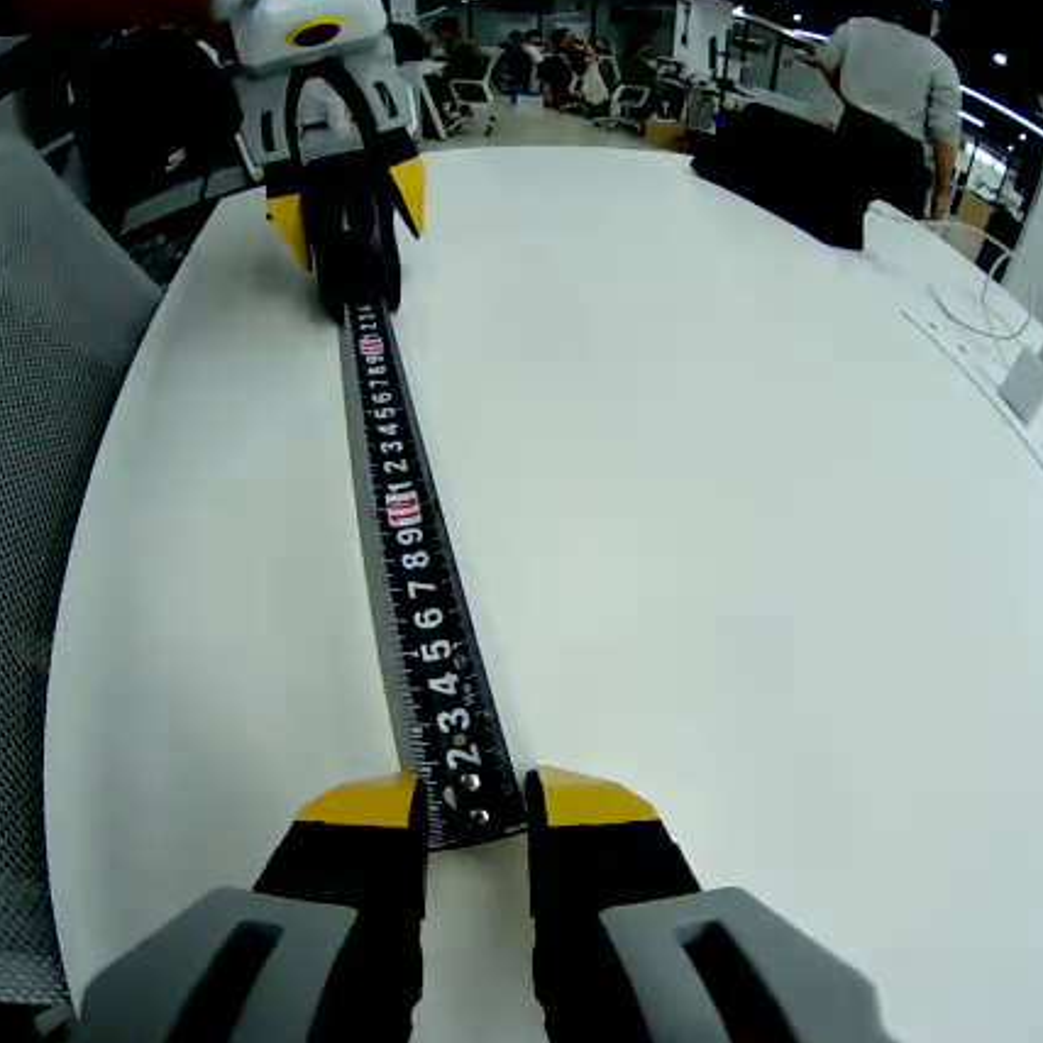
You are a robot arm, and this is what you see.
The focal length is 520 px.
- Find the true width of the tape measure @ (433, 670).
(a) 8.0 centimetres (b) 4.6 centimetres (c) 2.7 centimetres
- (c)
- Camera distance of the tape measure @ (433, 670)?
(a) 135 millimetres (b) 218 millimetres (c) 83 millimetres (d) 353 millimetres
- (a)
